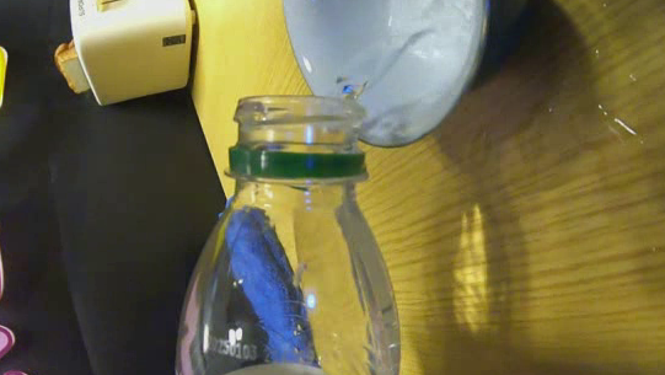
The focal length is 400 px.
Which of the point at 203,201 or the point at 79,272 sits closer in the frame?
the point at 79,272

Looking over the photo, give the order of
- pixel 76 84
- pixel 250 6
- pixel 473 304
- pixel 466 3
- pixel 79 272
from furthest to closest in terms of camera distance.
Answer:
1. pixel 76 84
2. pixel 79 272
3. pixel 250 6
4. pixel 473 304
5. pixel 466 3

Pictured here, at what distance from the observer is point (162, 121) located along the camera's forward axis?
22.36 inches

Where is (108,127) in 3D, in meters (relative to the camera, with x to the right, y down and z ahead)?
(-0.332, -0.108, 0.516)

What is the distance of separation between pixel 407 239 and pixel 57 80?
2.024ft

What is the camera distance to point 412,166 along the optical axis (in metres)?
0.192

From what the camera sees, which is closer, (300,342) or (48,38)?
(300,342)

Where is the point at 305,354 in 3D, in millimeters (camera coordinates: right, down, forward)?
(-5, 42, 80)

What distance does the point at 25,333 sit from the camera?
0.326 metres

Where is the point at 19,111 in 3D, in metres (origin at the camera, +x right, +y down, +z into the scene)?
(-0.471, -0.143, 0.450)

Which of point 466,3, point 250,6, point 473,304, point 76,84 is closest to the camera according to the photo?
point 466,3

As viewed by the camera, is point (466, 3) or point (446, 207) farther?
point (446, 207)

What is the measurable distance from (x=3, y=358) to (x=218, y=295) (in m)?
0.455

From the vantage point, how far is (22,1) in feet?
1.644

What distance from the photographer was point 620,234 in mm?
103

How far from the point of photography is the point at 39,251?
1.264ft

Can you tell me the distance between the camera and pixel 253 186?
0.087 metres

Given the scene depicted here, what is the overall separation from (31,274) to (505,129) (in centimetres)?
50.7

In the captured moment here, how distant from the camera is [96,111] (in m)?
0.519

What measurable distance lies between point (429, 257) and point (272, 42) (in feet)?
0.696

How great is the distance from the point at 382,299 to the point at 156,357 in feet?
1.395

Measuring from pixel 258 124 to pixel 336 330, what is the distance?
2.16 inches

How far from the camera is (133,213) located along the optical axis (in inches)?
18.67
